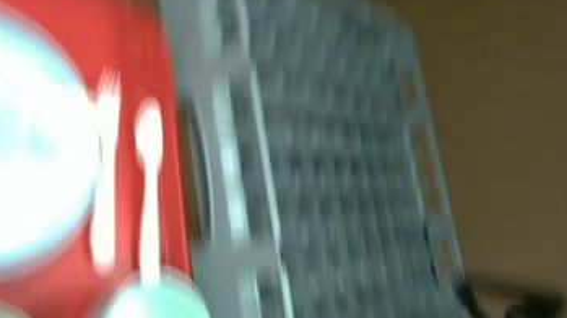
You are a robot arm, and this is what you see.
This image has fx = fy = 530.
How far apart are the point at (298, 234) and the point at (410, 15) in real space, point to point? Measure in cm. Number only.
57.7

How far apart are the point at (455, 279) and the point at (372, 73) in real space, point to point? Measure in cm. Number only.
47.9

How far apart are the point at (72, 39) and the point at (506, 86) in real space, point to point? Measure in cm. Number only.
71.2

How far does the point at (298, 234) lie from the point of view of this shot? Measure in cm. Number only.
60.2

